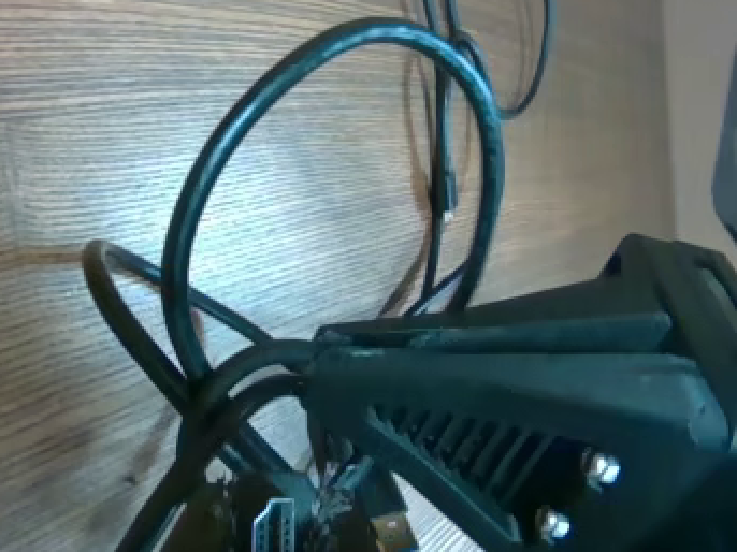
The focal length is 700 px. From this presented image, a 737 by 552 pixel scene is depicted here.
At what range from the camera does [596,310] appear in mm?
163

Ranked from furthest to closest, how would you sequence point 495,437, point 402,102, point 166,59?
point 402,102 → point 166,59 → point 495,437

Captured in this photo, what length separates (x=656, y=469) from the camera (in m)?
0.14

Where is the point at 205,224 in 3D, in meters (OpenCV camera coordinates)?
(-0.060, -0.019, 0.248)

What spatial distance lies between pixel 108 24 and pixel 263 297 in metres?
0.12

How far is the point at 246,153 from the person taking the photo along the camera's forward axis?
0.874 ft

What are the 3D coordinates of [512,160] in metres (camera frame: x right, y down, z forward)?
(0.096, -0.079, 0.491)

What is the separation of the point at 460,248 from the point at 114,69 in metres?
0.25

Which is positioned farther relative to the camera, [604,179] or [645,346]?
[604,179]

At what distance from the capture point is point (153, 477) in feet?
0.74

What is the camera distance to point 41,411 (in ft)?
0.63

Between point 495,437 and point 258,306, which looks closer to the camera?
point 495,437

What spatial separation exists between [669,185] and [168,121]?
813 millimetres

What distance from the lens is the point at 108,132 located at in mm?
212

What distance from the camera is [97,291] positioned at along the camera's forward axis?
0.662 feet

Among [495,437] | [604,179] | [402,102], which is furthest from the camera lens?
[604,179]

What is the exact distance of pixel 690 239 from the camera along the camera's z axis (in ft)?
3.09

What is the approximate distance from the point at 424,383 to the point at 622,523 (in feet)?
0.16

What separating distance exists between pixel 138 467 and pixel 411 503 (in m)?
0.19

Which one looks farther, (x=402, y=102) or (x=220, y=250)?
(x=402, y=102)

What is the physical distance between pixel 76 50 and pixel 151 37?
0.104 feet

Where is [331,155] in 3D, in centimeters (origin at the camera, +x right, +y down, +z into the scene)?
(-1.7, -5.4, 31.5)

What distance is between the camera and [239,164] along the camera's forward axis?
26.4 centimetres
